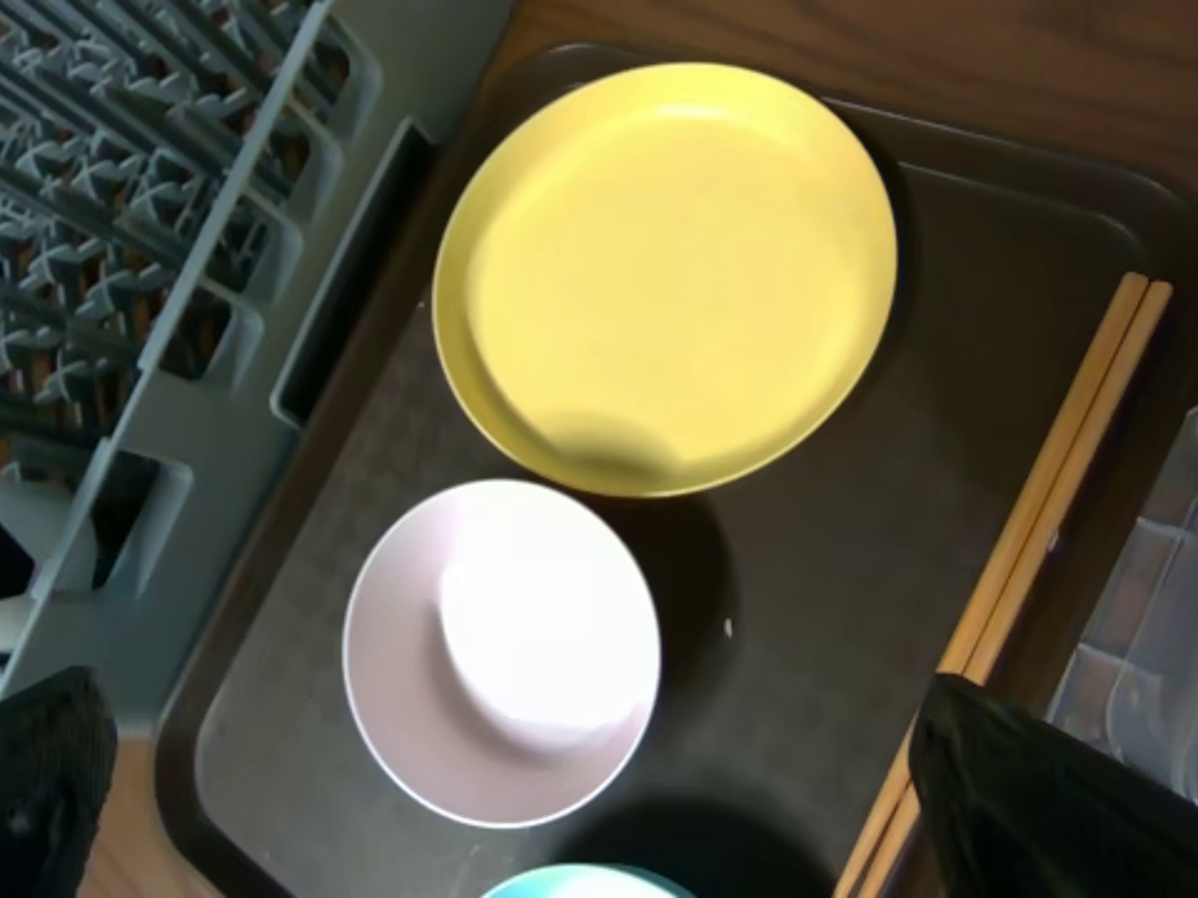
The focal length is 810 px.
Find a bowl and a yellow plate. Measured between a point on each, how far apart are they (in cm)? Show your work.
Bowl: at (500, 627), depth ≈ 33.0 cm
Yellow plate: at (667, 263), depth ≈ 34.2 cm
Gap across the image ≈ 16.7 cm
Depth gap = 34.2 − 33.0 = 1.2 cm
Total distance = √(gap across the image² + depth gap²) = √(16.7² + 1.2²) = 16.7 cm
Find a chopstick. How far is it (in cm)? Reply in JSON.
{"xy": [1139, 303], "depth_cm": 27.6}
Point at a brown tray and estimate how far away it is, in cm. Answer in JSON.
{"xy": [822, 552], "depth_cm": 29.8}
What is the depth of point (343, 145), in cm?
34.5
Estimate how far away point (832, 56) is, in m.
0.34
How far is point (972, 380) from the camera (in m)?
0.29
